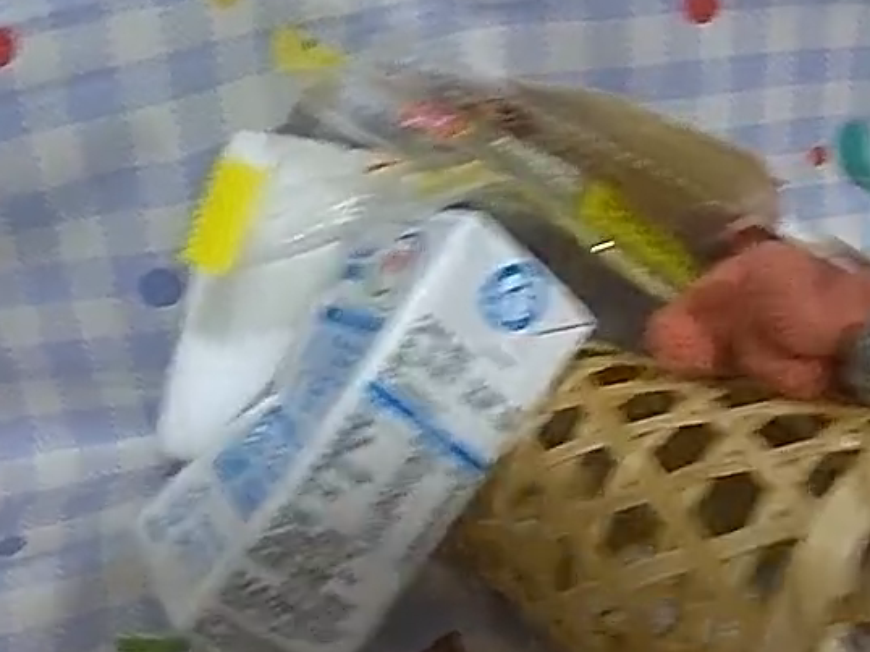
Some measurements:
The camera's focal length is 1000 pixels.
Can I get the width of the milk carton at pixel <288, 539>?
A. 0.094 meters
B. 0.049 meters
B
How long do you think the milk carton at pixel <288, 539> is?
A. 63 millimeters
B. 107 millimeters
B
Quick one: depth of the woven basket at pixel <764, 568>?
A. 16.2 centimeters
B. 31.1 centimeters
A
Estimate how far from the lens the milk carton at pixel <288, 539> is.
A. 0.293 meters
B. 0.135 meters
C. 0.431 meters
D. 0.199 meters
D
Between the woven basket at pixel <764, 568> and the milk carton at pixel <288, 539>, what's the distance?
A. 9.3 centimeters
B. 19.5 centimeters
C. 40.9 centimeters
A
